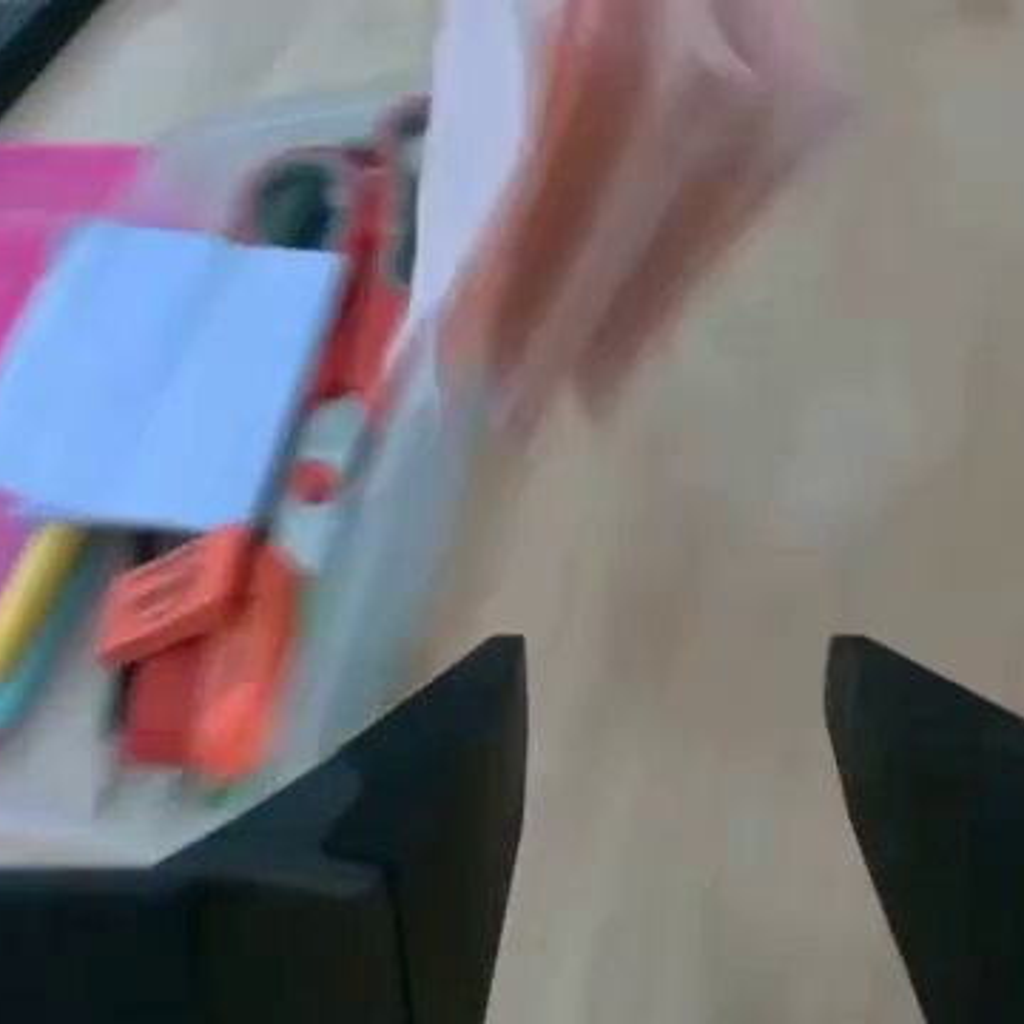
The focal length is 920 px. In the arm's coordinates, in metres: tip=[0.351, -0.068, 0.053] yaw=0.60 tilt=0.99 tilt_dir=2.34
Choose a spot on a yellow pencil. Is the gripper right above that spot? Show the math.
Yellow pencil: at (27, 601)
Spot straight below the gripper: (751, 836)
Gap right in the image ≈ -0.167 m
Gap up in the image ≈ 0.064 m
Image right, in the arm's axes = (cos(yaw), sin(yaw)) = (cos(0.60), sin(0.60)) = (0.825, 0.565)
Image up, in the arm's axes = (-sin(yaw), cos(yaw)) = (-0.565, 0.825)
Move = gap right × image right + gap up × image up = -0.167 × (0.825, 0.565) + 0.064 × (-0.565, 0.825) = (-0.174, -0.042) m
Goal = tip + move = (0.351, -0.068) + (-0.174, -0.042) = (0.177, -0.110) m
Length of the move = √((-0.174)² + (-0.042)²) = 0.179 m
Lined up (within 0.02 m)? 0.179 ≥ 0.02, so no
